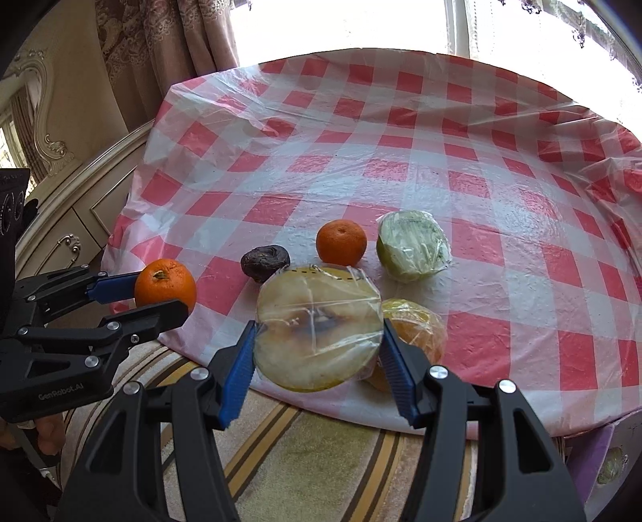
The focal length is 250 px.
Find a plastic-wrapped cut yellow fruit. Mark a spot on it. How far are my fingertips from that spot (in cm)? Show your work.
Where the fingertips would meet: at (322, 332), depth: about 12.9 cm
Plastic-wrapped cut yellow fruit: at (319, 318), depth: about 10.8 cm
Forward = object depth - fingertip depth = 10.8 - 12.9 = -2.1 cm
Right of the fingertips: about -0.1 cm
Down from the fingertips: about -1.3 cm
Straight-line distance = sqrt(forward^2 + right^2 + down^2) = sqrt((-2.1)^2 + (-0.1)^2 + (-1.3)^2) = 2.5 cm
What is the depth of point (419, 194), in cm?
26.3
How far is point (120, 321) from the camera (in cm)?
9.5
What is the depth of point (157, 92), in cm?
51.6
